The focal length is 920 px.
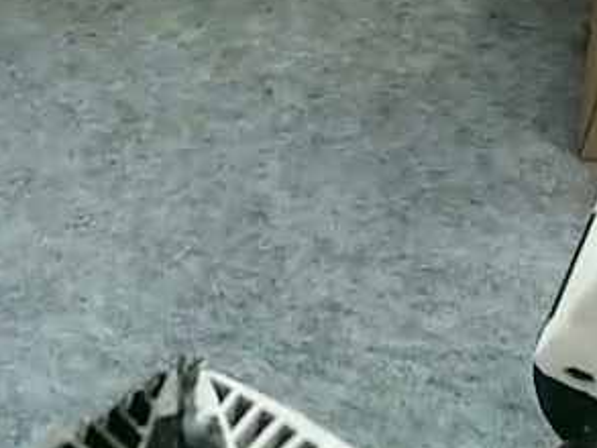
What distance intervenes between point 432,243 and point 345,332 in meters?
0.041

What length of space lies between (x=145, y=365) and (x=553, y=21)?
0.192 metres

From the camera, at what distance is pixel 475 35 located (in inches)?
12.91

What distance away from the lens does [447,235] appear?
0.886 feet

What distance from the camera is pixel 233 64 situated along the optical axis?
0.320m

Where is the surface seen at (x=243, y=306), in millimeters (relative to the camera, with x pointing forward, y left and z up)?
(254, 15, -23)

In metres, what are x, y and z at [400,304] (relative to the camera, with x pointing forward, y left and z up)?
(0.254, -0.028, -0.022)

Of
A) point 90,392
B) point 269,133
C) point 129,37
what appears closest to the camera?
point 90,392

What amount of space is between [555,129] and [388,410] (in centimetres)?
11.6

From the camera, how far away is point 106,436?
4.35 inches

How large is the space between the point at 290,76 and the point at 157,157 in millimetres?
57

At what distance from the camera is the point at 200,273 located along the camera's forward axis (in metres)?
0.262

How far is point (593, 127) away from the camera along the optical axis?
0.914ft

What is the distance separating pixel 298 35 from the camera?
32.9 centimetres

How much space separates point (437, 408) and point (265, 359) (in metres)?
0.046

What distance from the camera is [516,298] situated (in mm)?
256

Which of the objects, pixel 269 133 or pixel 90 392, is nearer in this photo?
pixel 90 392

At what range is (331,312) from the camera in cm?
25.3

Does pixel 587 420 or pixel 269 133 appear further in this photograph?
pixel 269 133

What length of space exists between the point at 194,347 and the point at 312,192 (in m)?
0.065

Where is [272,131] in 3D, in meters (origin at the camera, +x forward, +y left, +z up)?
(0.298, 0.009, 0.030)

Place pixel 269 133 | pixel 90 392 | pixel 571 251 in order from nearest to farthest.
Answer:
pixel 90 392
pixel 571 251
pixel 269 133
